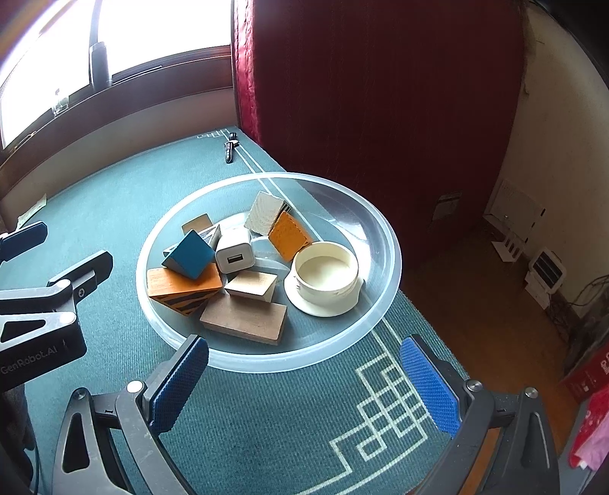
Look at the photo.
Question: distance from the blue wedge near column 190, row 253 to the orange textured block near column 289, row 236?
Answer: 0.078 meters

Question: Is the white USB charger near column 233, row 255 further away from the camera than the wooden floor near column 476, row 305? Write 1 for yes and 0 for no.
Answer: 0

Question: Distance of the blue wedge near column 190, row 253 from camera < 0.3 meters? Write 1 for yes and 0 for no.
Answer: 1

Question: Is the white block near column 263, row 213 nearer the camera than pixel column 318, row 122 is? Write 1 for yes and 0 for no.
Answer: 1

Question: how far away is the cream round lid near column 327, row 278 from the camera in this shot
Answer: 0.186 meters

